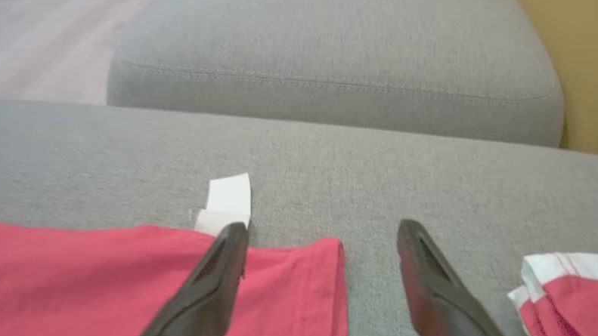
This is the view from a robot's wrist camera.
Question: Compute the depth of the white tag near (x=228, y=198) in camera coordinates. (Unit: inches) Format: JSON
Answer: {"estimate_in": 8.7}

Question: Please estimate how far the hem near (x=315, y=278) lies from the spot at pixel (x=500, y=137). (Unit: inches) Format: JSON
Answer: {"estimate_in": 12.8}

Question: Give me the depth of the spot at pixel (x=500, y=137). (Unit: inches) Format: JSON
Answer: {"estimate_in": 15.8}

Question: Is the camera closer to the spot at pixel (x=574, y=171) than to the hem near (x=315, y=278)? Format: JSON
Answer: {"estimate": false}

